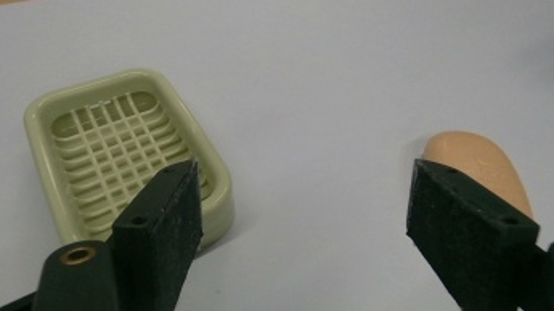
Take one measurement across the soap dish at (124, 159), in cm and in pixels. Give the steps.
True span ≈ 8.5 cm
Edges: (46, 194), (212, 147)
Span in pixels = sqrt((212 - 46)^2 + (194 - 147)^2) = 173 px
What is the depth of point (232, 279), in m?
0.18
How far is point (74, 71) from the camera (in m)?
0.27
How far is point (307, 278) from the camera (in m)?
0.19
